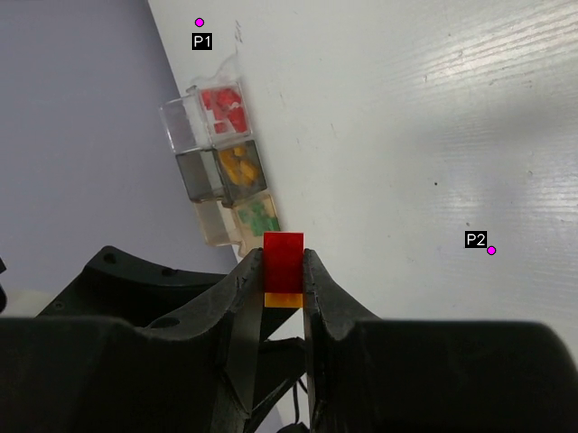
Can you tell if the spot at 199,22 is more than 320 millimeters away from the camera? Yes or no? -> yes
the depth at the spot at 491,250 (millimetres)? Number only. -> 278
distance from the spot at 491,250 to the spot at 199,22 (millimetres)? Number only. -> 473
